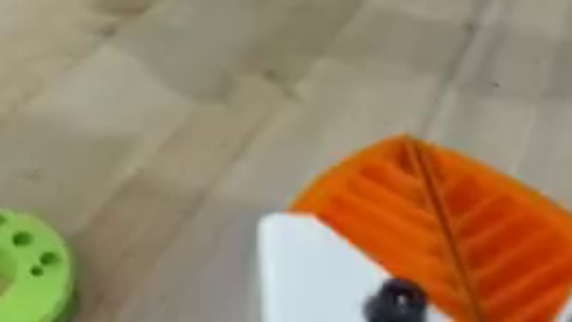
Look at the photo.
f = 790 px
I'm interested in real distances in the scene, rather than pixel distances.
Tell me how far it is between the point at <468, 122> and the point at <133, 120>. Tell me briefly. I get 20.7 centimeters.
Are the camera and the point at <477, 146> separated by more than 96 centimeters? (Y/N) N
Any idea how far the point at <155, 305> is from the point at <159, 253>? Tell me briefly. Roughly 3.3 centimeters in a straight line.
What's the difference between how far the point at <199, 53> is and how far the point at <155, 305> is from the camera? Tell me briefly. 17.4 centimeters more distance.
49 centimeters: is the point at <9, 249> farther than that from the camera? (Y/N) N
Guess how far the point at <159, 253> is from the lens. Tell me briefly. That's 39.3 centimeters.
